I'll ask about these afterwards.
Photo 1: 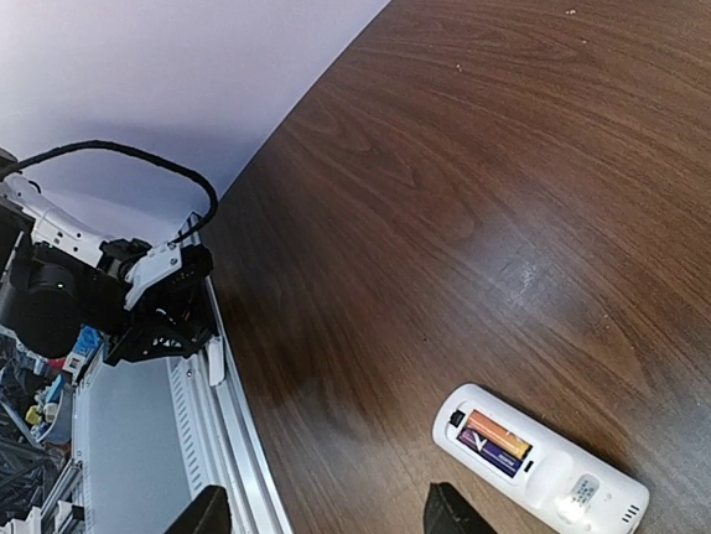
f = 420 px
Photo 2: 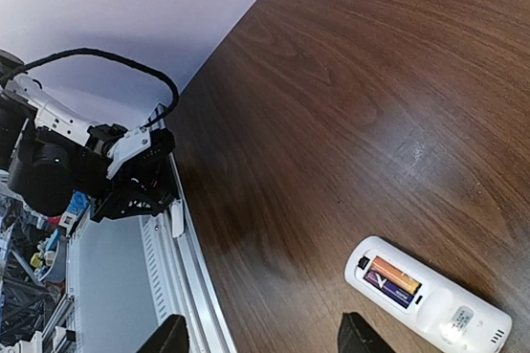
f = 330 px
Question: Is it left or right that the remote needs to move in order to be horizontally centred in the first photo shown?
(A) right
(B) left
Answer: B

